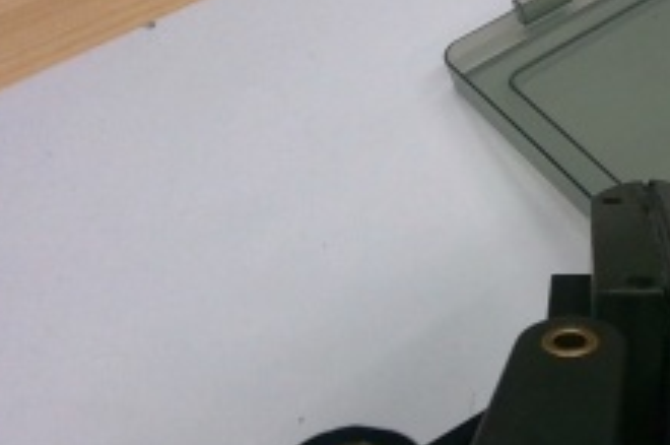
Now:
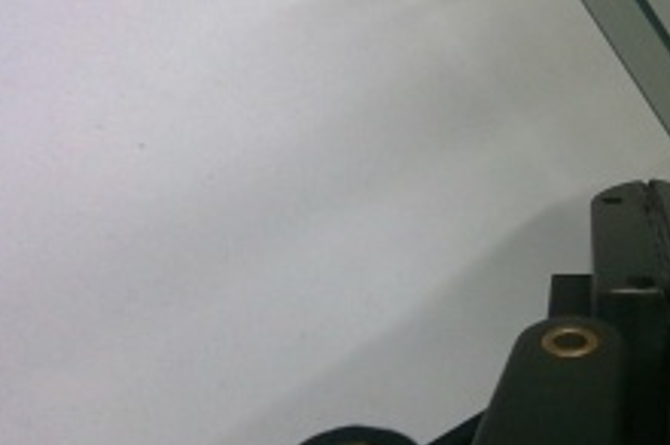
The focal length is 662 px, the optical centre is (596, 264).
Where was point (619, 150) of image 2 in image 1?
hidden
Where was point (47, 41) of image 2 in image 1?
[272, 198]
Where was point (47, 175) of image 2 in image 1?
[278, 271]
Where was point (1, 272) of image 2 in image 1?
[260, 326]
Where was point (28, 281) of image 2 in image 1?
[274, 330]
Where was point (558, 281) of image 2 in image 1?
on the gripper
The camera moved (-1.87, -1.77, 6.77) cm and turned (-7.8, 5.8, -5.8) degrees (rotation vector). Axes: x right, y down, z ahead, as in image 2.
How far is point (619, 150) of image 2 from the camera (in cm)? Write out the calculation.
Same point in image 1: hidden, so can't triangulate
Depth: about 11.1 cm
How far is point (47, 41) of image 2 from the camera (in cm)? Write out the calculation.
Same point in image 1: (272, 198)
Lens distortion: too large to triangulate
Depth: about 10.7 cm
